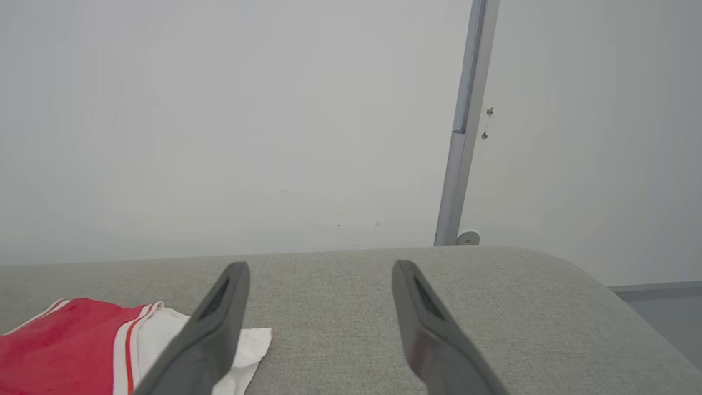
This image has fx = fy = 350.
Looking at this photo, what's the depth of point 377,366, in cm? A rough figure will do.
26 cm.
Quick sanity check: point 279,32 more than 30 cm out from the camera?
Yes.
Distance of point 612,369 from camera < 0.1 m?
No.
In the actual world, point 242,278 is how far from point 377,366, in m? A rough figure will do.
0.20 m.
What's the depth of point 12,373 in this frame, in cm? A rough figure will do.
20 cm.
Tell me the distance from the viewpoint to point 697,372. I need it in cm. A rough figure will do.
29 cm.
